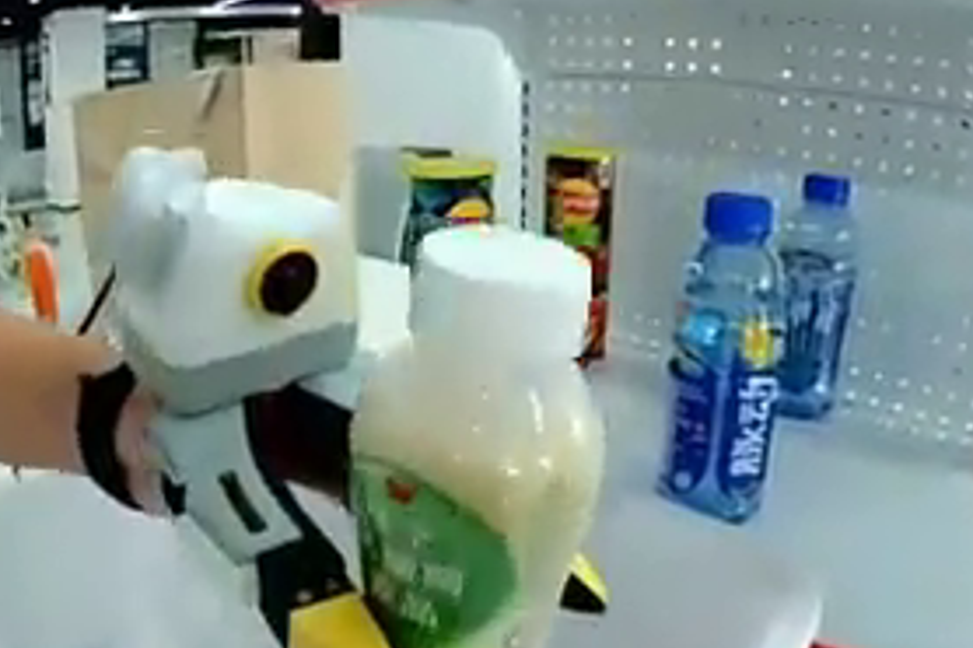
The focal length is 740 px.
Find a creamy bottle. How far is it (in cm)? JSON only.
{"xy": [474, 425], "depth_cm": 15.2}
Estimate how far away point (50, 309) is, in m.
1.232
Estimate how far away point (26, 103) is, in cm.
566.8
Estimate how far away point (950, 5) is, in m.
0.503
